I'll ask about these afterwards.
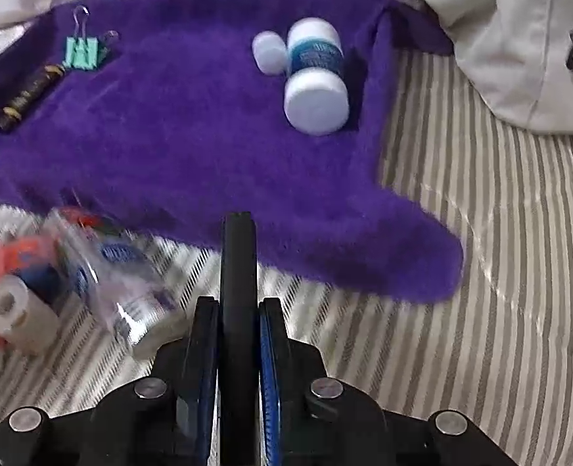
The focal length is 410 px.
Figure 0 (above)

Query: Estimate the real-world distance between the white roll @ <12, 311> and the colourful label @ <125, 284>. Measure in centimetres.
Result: ~6.0 cm.
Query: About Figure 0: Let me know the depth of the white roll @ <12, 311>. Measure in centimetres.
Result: ~15.3 cm.
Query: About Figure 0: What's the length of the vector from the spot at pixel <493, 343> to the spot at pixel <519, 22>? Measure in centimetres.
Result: ~16.5 cm.
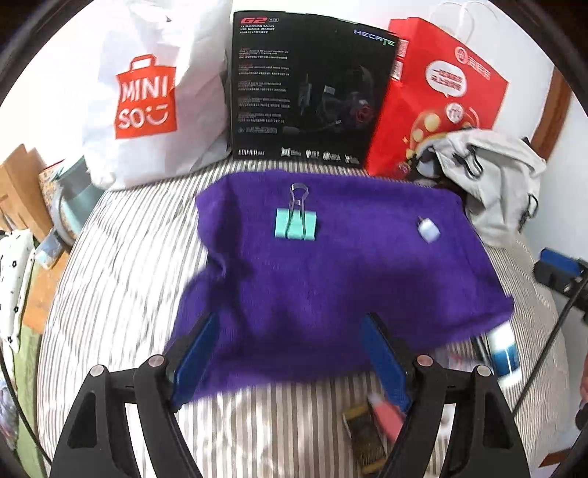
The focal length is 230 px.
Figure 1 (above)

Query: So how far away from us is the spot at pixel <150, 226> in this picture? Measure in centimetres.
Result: ~24.1 cm.
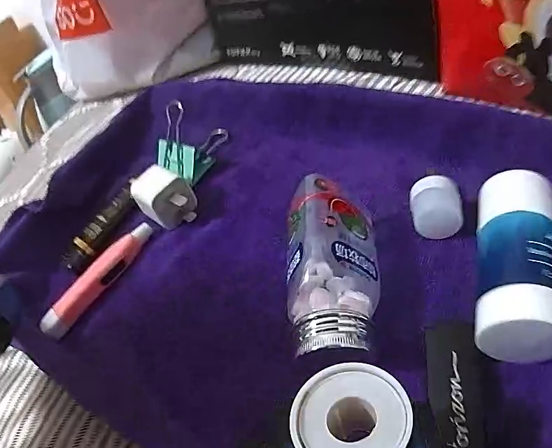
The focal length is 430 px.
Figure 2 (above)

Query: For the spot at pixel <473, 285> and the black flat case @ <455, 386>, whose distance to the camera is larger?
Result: The spot at pixel <473, 285>.
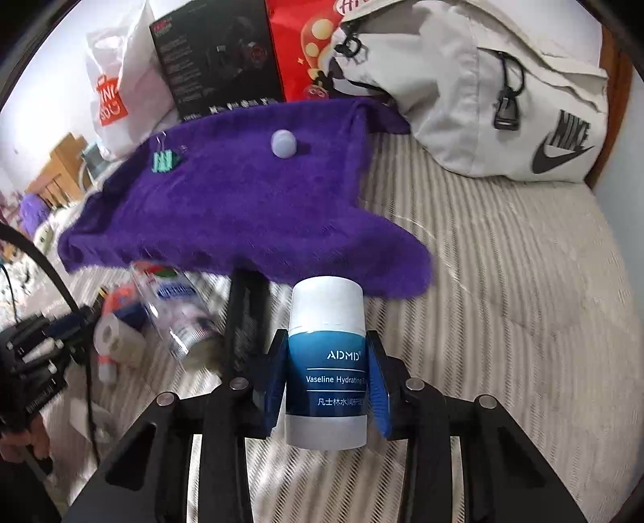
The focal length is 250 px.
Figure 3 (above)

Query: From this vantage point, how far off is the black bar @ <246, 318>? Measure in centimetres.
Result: ~12.7 cm.
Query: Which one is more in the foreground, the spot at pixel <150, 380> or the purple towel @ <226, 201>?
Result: The spot at pixel <150, 380>.
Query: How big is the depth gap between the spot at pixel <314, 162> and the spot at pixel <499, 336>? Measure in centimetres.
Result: ~9.0 cm.
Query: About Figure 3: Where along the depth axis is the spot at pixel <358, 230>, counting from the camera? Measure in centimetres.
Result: ~11.7 cm.
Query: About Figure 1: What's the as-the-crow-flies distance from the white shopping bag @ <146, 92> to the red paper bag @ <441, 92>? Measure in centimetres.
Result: ~37.0 cm.
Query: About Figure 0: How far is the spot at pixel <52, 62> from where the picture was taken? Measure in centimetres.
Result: ~30.6 cm.
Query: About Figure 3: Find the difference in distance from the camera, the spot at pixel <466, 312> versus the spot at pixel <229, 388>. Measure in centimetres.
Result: ~6.0 cm.
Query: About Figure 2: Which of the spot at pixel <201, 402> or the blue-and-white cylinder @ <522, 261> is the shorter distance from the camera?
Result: The blue-and-white cylinder @ <522, 261>.
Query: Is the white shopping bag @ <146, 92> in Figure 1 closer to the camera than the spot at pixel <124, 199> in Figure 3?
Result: Yep.
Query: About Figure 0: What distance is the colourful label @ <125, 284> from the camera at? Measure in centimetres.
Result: ~15.8 cm.
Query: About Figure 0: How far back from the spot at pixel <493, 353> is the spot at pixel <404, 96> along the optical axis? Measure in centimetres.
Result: ~9.1 cm.
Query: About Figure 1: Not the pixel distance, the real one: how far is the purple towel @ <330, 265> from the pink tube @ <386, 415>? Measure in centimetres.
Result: ~15.2 cm.
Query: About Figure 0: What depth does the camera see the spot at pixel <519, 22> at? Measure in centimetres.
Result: ~17.2 cm.
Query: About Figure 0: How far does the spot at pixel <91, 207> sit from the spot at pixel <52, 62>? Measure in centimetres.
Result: ~22.1 cm.
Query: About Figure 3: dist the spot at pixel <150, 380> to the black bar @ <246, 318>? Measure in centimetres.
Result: ~8.9 cm.
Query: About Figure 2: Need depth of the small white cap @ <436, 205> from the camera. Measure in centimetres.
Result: ~18.1 cm.
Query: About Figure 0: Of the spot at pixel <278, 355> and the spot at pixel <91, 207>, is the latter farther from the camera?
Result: Yep.
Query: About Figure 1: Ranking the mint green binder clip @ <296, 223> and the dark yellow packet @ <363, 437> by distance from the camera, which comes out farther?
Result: The mint green binder clip.
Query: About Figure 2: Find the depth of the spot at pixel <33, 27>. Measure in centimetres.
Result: ~76.1 cm.
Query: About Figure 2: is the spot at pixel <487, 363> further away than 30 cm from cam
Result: Nope.
